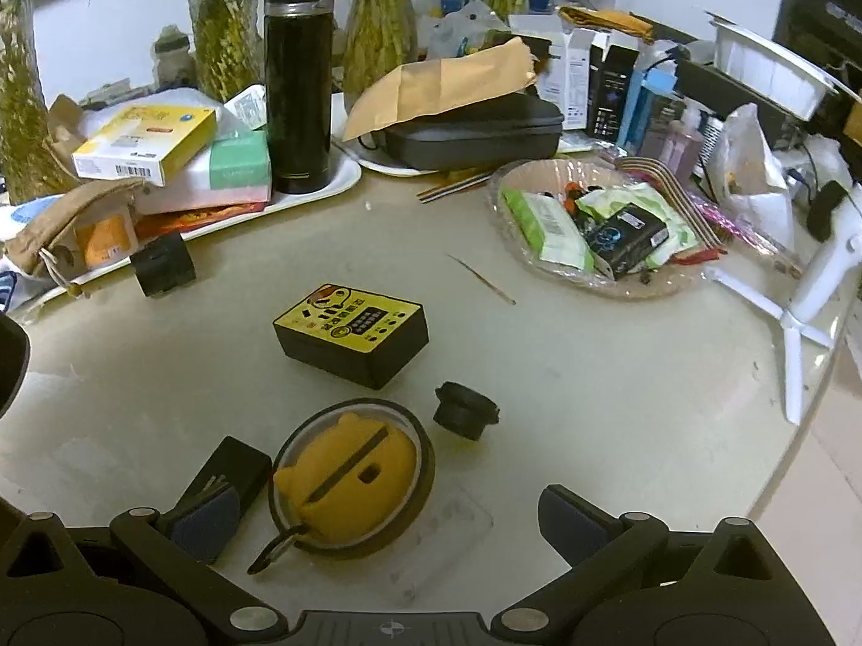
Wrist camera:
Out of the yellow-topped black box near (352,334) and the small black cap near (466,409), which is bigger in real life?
The yellow-topped black box

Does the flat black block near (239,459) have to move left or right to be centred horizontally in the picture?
Right

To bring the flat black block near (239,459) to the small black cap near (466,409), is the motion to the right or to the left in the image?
Right

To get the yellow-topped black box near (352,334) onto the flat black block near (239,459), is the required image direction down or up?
Down

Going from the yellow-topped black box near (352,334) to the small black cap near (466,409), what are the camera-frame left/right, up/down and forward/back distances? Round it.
Right: 6 cm, down: 4 cm and back: 1 cm

